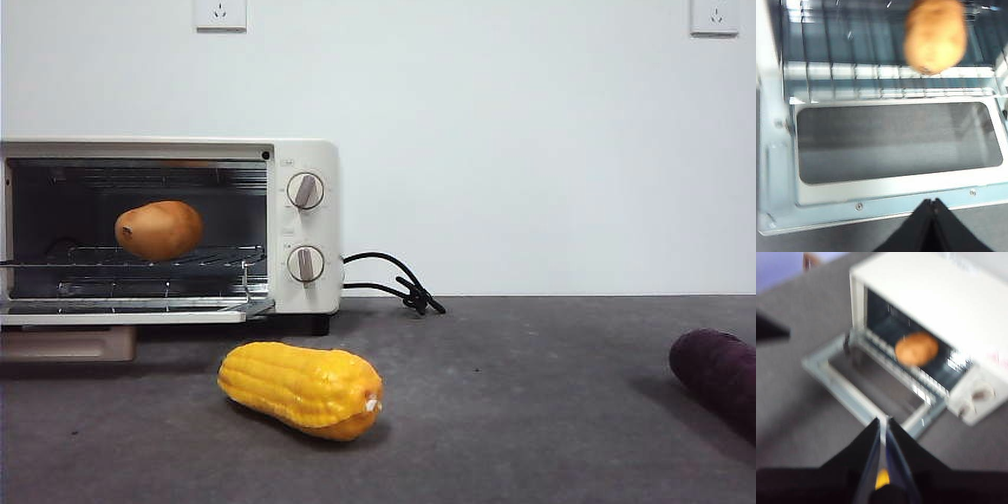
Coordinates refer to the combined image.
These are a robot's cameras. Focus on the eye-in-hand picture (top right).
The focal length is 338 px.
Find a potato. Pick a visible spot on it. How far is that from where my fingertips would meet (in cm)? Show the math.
Where the fingertips would meet: pixel (934, 222), depth ≈ 12.3 cm
Potato: pixel (936, 31), depth ≈ 31.9 cm
Forward = object depth - fingertip depth = 31.9 - 12.3 = 19.6 cm
Right of the fingertips ≈ 0.4 cm
Down from the fingertips ≈ -13.3 cm
Distance = sqrt(forward^2 + right^2 + down^2) = sqrt(19.6^2 + 0.4^2 + (-13.3)^2) = 23.7 cm
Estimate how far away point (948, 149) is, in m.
0.435
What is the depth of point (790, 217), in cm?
30.4
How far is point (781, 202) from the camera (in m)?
0.308
